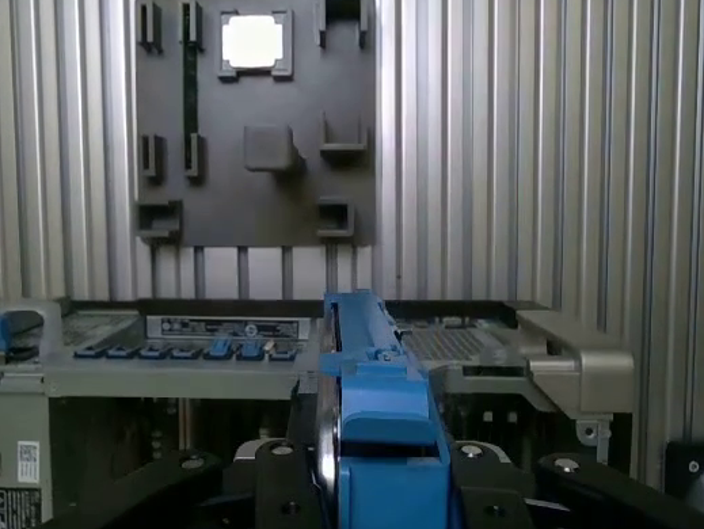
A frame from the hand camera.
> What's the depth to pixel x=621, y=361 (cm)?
31.6 centimetres
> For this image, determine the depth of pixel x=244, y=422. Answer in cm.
46.5 centimetres
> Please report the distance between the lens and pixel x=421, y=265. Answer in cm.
47.2 centimetres
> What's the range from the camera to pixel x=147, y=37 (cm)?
42.5 centimetres
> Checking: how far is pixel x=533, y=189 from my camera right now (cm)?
47.2 centimetres
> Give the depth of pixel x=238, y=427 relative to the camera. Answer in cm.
46.5 centimetres
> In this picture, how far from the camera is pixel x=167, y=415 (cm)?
45.7 centimetres
